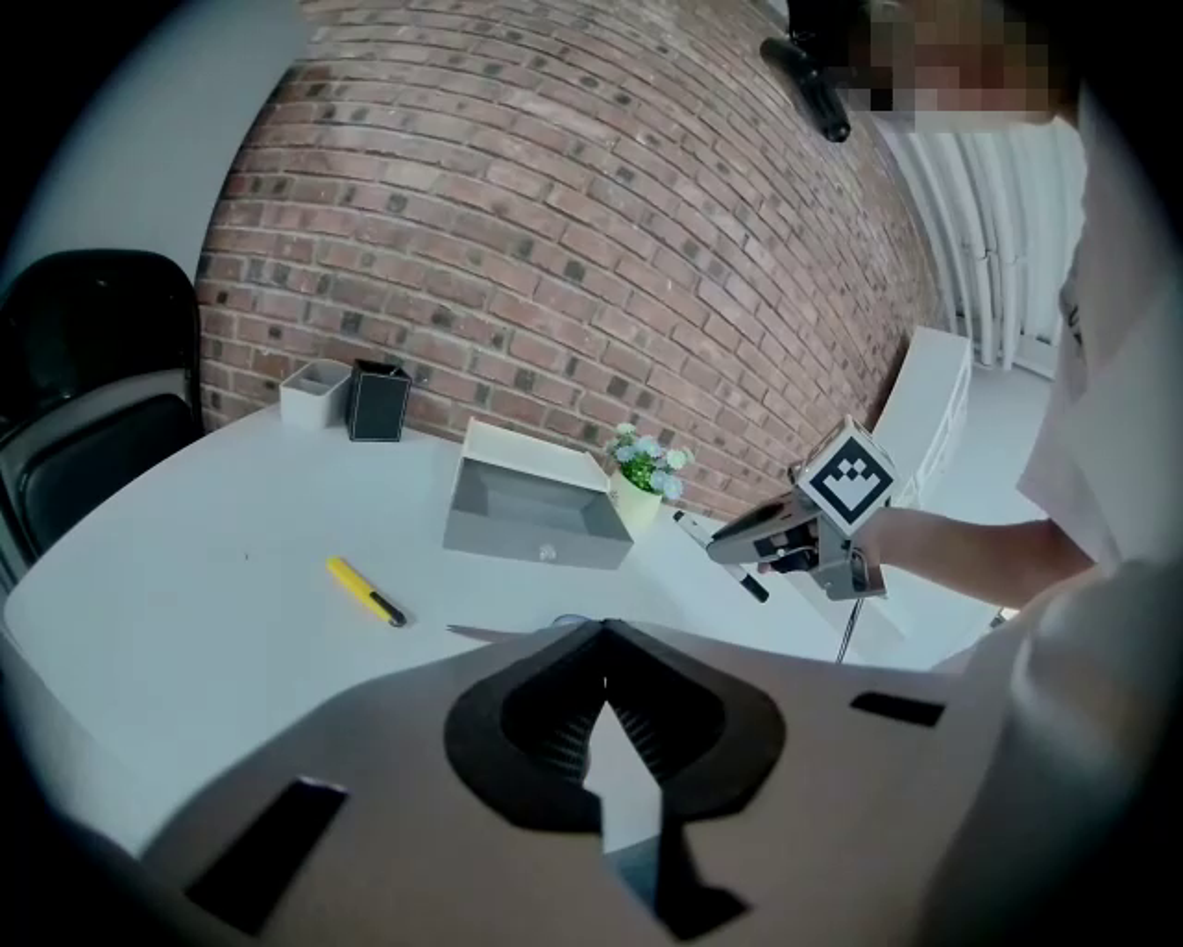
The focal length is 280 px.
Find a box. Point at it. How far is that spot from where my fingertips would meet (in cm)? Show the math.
Where the fingertips would meet: pixel (614, 606), depth: about 11.0 cm
Box: pixel (527, 509), depth: about 42.6 cm
Forward = object depth - fingertip depth = 42.6 - 11.0 = 31.6 cm
Right of the fingertips: about -11.4 cm
Down from the fingertips: about -0.4 cm
Total distance = sqrt(forward^2 + right^2 + down^2) = sqrt(31.6^2 + (-11.4)^2 + (-0.4)^2) = 33.6 cm
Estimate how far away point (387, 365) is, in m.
0.409
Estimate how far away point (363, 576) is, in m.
0.207
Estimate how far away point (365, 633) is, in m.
0.166
